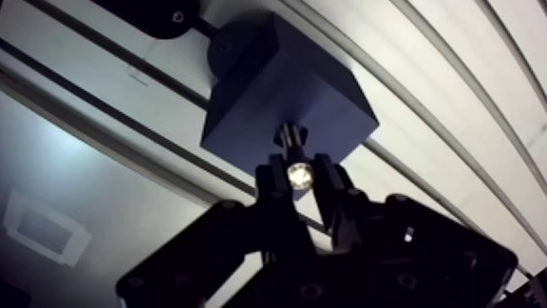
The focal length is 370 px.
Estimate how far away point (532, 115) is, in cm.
26.4
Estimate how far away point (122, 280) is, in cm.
9.3
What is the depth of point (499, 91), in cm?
25.4
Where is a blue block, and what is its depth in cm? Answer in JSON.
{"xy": [290, 93], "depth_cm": 18.9}
